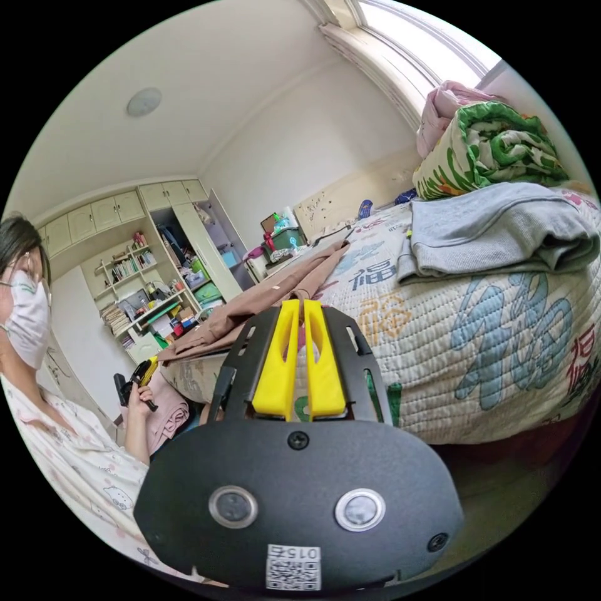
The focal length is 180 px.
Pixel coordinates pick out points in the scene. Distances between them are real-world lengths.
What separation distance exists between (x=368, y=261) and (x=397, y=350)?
332 mm

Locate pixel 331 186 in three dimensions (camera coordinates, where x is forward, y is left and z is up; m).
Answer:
(2.829, -0.557, 2.200)

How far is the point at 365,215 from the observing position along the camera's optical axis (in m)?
2.622

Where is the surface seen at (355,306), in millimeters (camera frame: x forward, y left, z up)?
(300, -95, 0)

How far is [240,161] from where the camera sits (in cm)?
319.5

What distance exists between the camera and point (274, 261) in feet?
10.614

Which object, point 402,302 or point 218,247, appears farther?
point 218,247

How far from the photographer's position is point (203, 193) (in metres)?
3.849

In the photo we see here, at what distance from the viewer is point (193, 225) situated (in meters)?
3.507

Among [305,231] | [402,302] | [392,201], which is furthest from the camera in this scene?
[305,231]

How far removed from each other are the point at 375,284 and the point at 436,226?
0.730 feet

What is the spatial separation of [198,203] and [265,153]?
215.6 centimetres

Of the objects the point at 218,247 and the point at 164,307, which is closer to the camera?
the point at 164,307

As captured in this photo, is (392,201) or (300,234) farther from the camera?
(300,234)

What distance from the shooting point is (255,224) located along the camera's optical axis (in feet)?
12.642

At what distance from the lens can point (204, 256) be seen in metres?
3.614

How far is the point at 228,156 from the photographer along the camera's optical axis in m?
3.195

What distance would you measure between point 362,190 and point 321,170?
2.903ft

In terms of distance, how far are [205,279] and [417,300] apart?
413.4 cm

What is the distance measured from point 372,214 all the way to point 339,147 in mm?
1459

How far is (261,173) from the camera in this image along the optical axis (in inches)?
126.38

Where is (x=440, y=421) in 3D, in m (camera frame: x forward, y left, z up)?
(0.157, -0.178, -0.147)

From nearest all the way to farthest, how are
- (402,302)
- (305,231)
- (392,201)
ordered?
(402,302), (392,201), (305,231)
